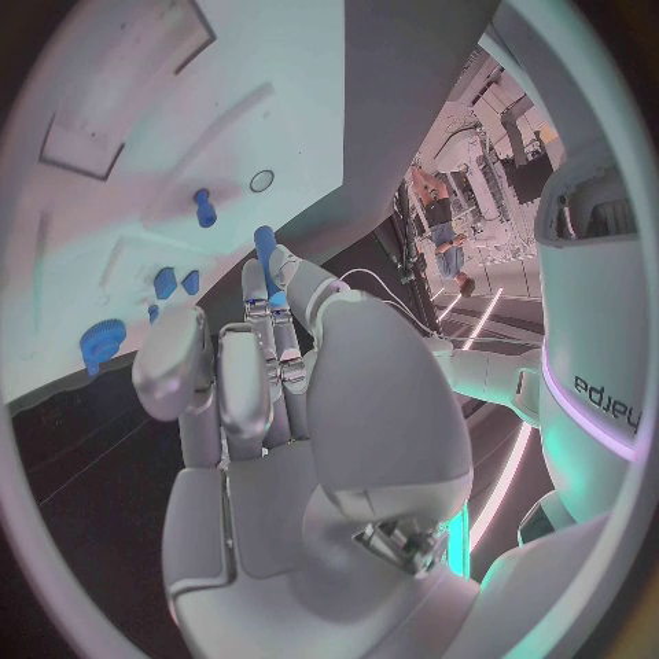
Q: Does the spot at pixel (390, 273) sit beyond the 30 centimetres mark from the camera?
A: Yes.
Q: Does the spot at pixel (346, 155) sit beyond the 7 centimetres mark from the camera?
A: Yes.
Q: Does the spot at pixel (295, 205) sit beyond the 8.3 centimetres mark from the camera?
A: Yes.
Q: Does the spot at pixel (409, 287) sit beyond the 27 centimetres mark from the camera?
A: Yes.
